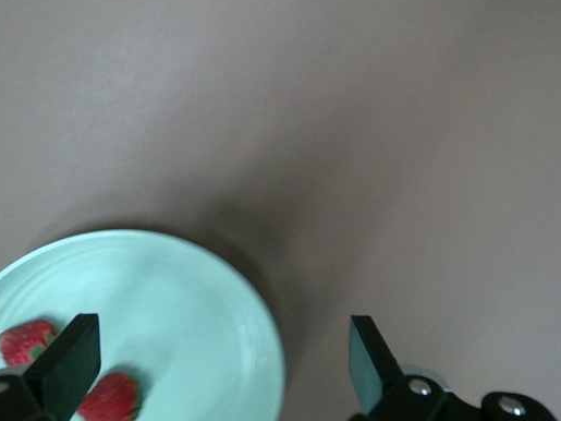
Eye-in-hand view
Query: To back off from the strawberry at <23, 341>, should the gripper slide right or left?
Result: right
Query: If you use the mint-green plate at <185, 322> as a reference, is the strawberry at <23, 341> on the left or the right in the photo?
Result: left
